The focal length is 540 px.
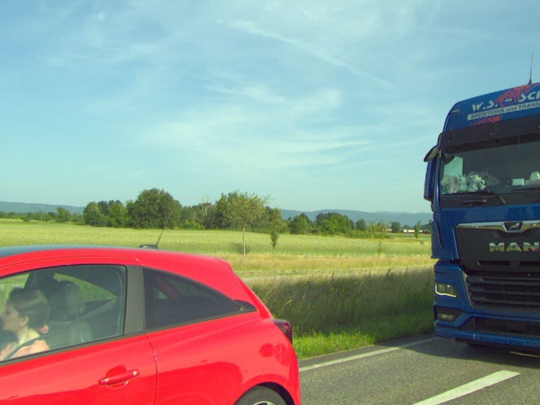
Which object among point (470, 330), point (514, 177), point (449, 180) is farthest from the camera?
point (514, 177)

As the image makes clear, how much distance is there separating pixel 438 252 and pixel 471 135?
5.40 feet

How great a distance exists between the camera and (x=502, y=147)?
346 inches

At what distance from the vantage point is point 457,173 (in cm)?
794

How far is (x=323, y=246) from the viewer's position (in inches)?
2304

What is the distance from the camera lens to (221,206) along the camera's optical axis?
33220mm

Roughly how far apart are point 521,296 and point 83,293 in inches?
237

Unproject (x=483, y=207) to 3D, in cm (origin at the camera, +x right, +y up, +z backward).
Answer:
(286, -9, -745)

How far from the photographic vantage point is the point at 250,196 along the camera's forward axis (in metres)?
32.8

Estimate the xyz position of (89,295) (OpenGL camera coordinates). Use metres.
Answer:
(-0.95, -0.47, -2.75)

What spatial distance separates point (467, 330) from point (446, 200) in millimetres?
1770

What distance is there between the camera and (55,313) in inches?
150

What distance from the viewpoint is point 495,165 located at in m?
8.76

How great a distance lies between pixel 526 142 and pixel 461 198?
1.04m

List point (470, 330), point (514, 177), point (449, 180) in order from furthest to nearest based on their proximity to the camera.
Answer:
point (514, 177) → point (449, 180) → point (470, 330)

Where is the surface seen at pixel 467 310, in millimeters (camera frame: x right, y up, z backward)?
(2701, -1443, -7494)

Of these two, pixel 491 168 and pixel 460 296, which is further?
pixel 491 168

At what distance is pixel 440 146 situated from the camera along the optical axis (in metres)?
7.91

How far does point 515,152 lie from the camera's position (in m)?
8.59

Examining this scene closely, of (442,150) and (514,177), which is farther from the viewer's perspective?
(514,177)

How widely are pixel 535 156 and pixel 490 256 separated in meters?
1.97

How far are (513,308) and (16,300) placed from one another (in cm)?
631

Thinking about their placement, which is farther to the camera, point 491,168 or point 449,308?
point 491,168
